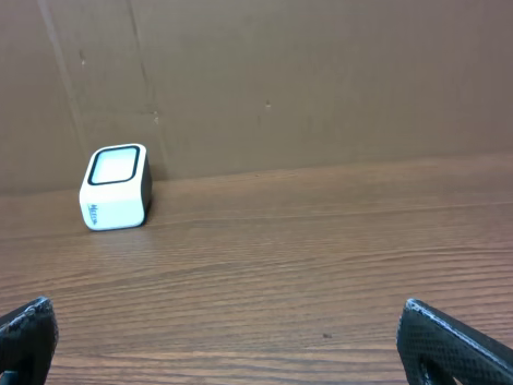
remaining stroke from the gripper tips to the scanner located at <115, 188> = 15 in
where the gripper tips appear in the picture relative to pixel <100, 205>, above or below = Below
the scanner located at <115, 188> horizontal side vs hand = Left
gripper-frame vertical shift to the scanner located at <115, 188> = 5 in down
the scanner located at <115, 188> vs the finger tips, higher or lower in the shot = Higher
